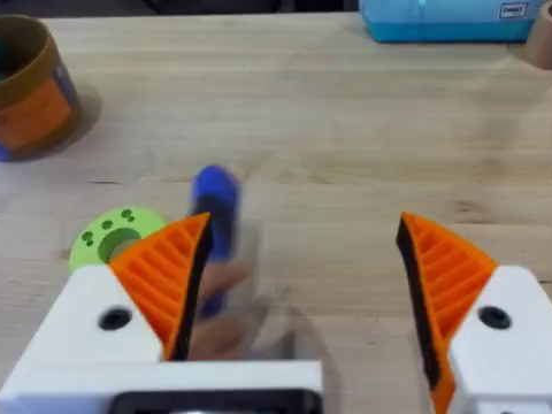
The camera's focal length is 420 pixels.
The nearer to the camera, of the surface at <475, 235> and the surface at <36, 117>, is the surface at <36, 117>.
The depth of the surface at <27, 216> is 0.43 meters.
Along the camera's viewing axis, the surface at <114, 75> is 0.46 meters out.
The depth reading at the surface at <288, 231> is 0.44 meters.
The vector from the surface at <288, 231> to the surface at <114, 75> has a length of 0.25 meters.
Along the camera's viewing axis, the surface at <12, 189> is 0.43 meters out.
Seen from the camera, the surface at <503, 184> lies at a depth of 0.46 meters.
